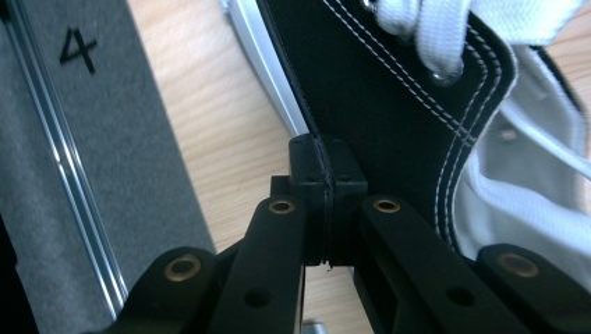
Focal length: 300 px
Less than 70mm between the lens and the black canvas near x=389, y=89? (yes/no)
No
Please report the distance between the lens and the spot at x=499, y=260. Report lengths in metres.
Around 0.06m
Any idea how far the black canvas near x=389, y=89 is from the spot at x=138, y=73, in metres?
Around 1.04m
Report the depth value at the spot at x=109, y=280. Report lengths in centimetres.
Around 104cm
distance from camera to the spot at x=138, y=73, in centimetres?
Around 96cm
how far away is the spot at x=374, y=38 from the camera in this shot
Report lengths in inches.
Around 4in
